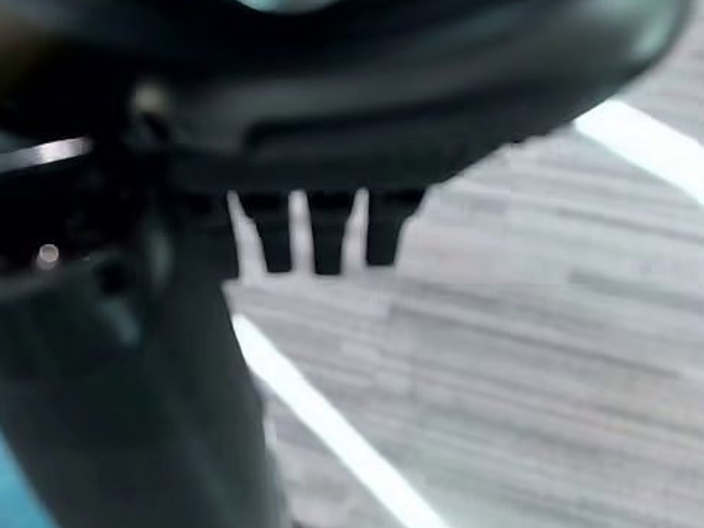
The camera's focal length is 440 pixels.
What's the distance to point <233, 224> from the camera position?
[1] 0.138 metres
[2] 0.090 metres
2

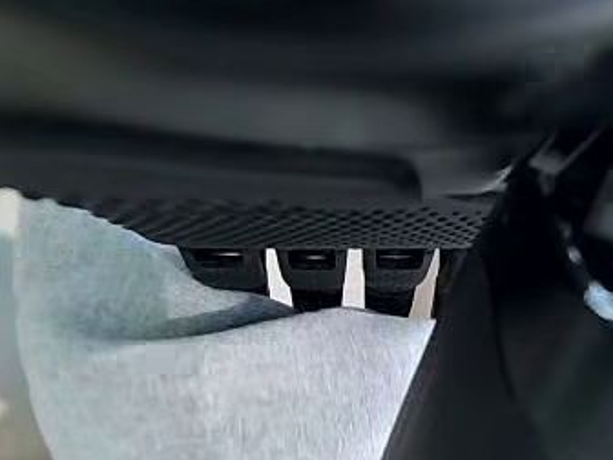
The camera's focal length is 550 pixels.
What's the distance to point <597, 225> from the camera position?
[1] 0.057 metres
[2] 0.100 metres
1

